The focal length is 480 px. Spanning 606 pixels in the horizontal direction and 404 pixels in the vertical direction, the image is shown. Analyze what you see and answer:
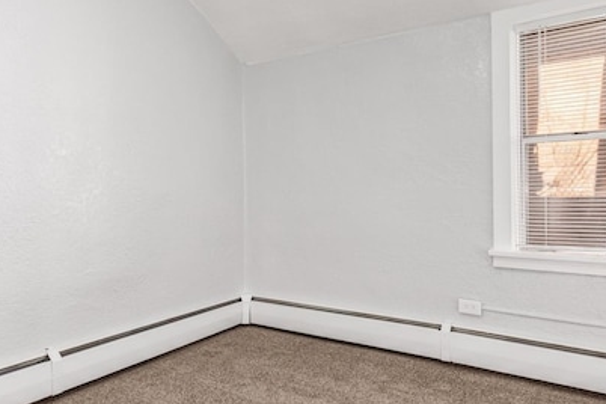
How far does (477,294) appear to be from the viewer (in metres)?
3.20

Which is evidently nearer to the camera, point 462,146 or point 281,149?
point 462,146

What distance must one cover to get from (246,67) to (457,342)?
2698 millimetres

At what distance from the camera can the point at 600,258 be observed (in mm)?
2782

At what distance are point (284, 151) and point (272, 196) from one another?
0.40 m

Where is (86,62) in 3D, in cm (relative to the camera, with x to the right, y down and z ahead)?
(-131, -85, 284)

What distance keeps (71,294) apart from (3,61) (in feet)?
4.43

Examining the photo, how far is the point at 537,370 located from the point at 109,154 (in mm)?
2865

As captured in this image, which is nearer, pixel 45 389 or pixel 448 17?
pixel 45 389

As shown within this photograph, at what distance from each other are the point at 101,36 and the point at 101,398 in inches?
83.3

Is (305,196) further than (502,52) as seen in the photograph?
Yes

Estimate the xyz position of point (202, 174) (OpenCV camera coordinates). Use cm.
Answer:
(-78, -22, 372)

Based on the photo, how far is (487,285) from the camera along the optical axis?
3161 mm

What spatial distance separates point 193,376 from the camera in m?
2.95

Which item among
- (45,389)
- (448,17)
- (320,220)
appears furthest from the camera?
(320,220)

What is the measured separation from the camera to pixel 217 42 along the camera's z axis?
152 inches

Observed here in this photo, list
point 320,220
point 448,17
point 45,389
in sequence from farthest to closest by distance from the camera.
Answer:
point 320,220 > point 448,17 > point 45,389

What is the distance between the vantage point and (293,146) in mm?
3919

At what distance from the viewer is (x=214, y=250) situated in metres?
3.87

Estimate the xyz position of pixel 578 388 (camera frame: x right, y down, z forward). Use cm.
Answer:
(151, 102, 281)

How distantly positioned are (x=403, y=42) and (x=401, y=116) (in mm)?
520

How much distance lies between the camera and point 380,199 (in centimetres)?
354

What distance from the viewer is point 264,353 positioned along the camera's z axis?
338 cm
